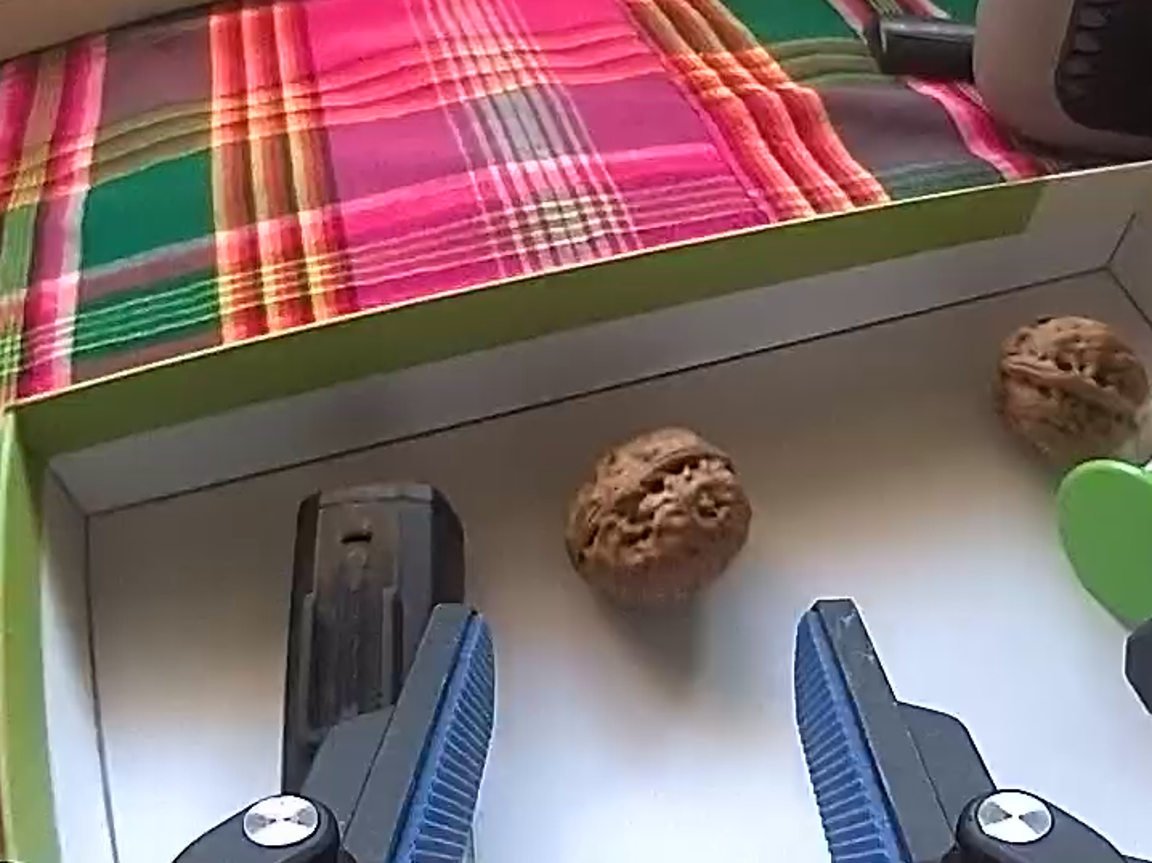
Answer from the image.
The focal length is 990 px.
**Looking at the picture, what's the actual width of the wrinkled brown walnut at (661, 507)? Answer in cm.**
2.6 cm

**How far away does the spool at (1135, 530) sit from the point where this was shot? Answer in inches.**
Maybe 6.1 in.

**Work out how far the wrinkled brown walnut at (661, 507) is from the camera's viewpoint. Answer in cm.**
Looks like 15.2 cm.

